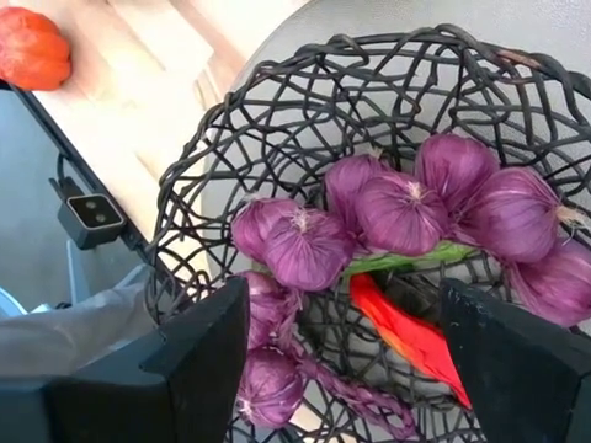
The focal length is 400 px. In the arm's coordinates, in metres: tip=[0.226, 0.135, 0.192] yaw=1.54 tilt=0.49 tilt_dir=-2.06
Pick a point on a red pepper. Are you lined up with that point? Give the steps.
Red pepper: at (411, 337)
Spot straight below the gripper: (420, 235)
Offset right in the image ≈ -0.014 m
Offset up in the image ≈ -0.085 m
Image right, in the arm's axes = (cos(yaw), sin(yaw)) = (cos(1.54), sin(1.54)) = (0.031, 1.000)
Image up, in the arm's axes = (-sin(yaw), cos(yaw)) = (-1.000, 0.031)
Move = offset right * image right + offset up * image up = -0.014 * (0.031, 1.000) + (-0.085) * (-1.000, 0.031) = (0.085, -0.017) m
Target = tip + move = (0.226, 0.135) + (0.085, -0.017) = (0.311, 0.118) m
Length of the move = sqrt(0.085^2 + (-0.017)^2) = 0.087 m
Lined up (within 0.02 m)? 0.087 >= 0.02, so no
